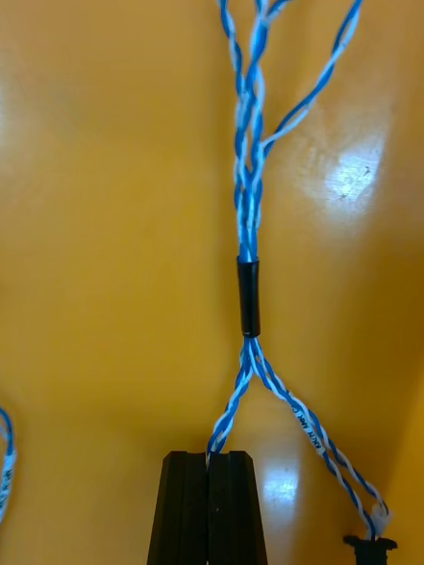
From where the picture was taken, the surface at x=296, y=395 is about 11.0 cm away.
The range from the camera to the surface at x=414, y=213 is 10.1 cm.
From where the picture was taken, the surface at x=392, y=299 is about 10.6 cm away.
